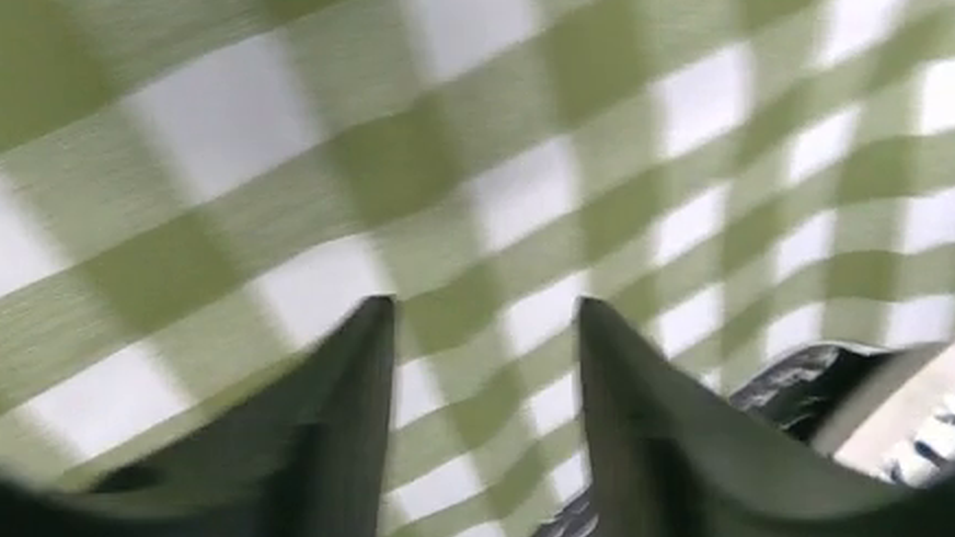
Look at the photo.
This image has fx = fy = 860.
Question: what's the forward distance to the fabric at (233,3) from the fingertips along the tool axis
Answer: around 2.8 centimetres

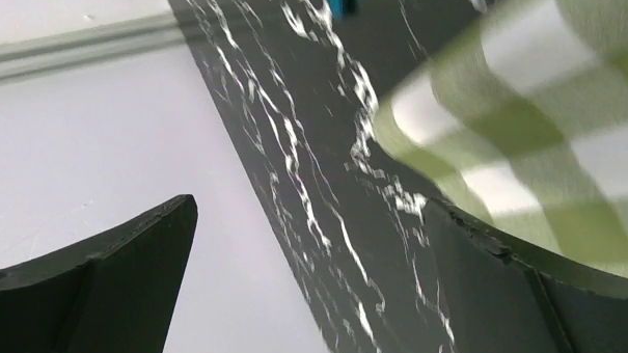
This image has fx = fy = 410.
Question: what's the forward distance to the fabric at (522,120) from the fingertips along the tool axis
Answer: around 1.7 centimetres

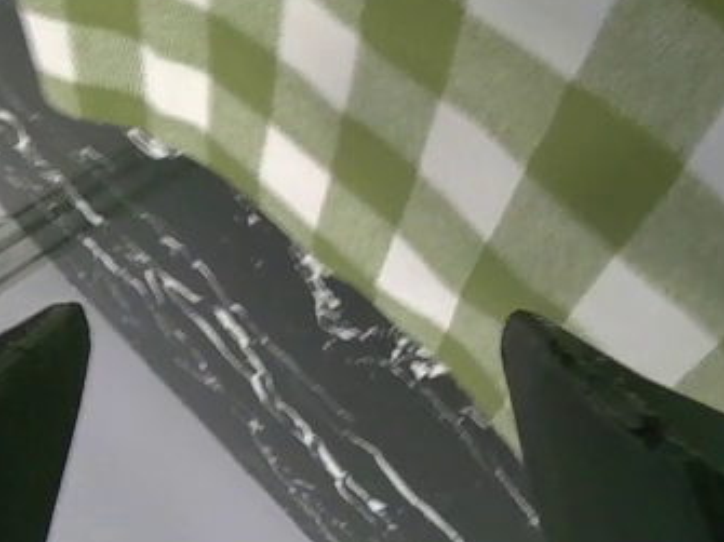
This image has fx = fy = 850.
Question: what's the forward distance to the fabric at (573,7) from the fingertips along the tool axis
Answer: around 4.0 centimetres

